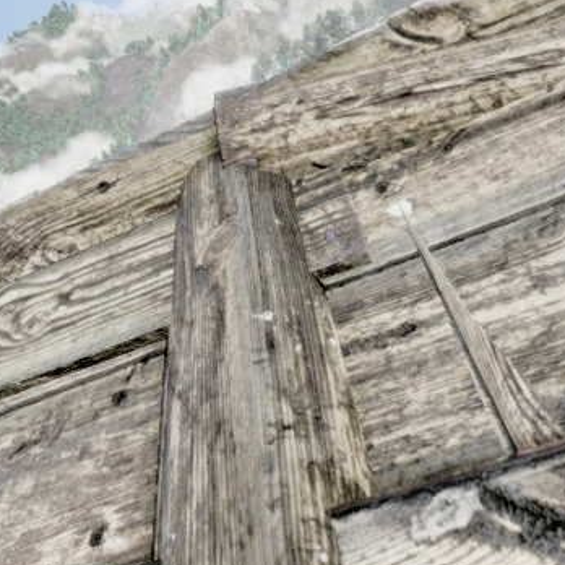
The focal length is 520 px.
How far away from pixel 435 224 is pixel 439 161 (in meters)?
0.24

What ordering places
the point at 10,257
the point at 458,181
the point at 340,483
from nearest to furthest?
the point at 340,483, the point at 458,181, the point at 10,257

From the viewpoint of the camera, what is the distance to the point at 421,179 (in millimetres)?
1358

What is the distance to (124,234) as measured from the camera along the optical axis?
69.8 inches

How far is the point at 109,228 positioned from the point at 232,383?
1022 mm

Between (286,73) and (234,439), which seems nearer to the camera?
(234,439)

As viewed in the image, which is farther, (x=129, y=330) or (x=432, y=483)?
(x=129, y=330)

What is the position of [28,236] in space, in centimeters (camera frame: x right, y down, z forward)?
(-88, -15, 185)

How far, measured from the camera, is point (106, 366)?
1386 millimetres

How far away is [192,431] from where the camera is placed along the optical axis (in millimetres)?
959

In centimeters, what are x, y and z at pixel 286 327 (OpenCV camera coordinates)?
(1, 10, 108)

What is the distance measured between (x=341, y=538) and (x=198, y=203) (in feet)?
3.36

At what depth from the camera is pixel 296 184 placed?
1535 mm

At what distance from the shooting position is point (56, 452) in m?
1.24

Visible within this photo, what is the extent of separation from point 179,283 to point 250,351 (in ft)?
1.36

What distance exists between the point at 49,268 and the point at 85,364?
0.58m

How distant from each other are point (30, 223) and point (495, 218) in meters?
1.50

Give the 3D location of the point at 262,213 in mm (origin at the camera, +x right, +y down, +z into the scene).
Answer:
(-52, -176, 1393)

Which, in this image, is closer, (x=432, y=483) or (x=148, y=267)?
(x=432, y=483)

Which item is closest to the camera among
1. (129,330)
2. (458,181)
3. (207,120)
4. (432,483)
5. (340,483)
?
(432,483)

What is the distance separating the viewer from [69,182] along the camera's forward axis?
5.82 ft

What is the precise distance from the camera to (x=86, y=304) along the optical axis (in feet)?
5.15

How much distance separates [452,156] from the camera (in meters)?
1.37
